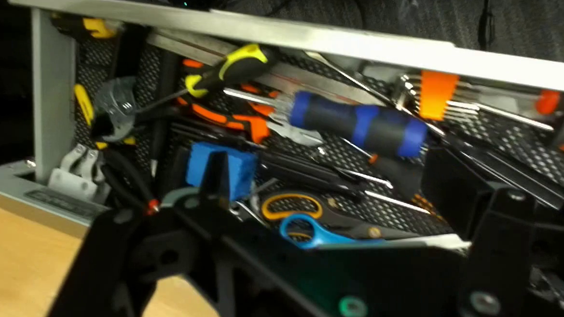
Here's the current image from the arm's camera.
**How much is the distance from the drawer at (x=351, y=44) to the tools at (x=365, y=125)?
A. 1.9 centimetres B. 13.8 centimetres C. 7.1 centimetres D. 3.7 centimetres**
C.

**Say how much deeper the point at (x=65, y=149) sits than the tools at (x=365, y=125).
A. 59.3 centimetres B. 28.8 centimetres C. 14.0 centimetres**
C.

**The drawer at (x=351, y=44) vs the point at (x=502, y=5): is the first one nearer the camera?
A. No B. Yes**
B.

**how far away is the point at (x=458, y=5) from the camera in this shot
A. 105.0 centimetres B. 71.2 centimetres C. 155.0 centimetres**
A.

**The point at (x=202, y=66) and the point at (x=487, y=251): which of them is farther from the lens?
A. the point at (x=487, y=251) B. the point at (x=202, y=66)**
B.

